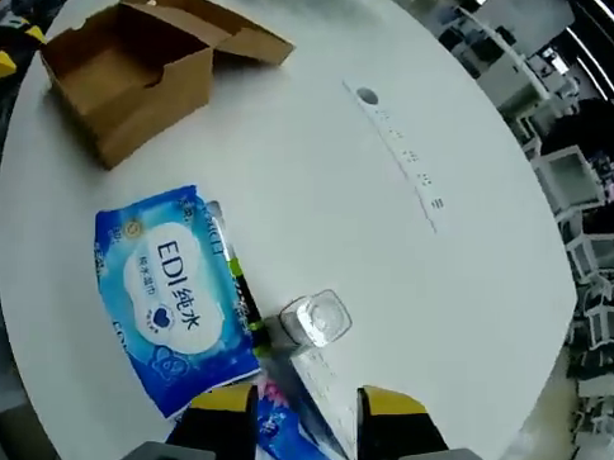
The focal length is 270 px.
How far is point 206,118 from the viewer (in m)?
0.298

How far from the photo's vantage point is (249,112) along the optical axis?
320mm

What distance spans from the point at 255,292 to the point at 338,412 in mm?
133

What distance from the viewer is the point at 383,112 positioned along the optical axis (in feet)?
1.329

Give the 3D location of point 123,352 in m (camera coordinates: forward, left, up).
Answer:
(0.186, 0.170, -0.108)

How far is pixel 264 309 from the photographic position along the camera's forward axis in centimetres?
24.4

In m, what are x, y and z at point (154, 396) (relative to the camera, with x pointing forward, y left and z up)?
(0.155, 0.121, -0.126)

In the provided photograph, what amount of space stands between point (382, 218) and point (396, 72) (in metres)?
0.372

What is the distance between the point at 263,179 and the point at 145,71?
10.47 inches

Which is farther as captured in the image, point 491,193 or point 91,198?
point 491,193

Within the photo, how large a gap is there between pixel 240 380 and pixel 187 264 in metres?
0.103

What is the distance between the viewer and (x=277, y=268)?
262 millimetres

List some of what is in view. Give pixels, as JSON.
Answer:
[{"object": "small clear plastic bottle", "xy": [312, 317]}]

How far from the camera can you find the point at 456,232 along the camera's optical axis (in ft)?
1.197

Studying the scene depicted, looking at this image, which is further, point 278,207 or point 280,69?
point 280,69

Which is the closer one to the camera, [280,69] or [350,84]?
[280,69]

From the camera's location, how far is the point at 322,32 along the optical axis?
459 mm

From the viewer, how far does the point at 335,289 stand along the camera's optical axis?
0.896 feet
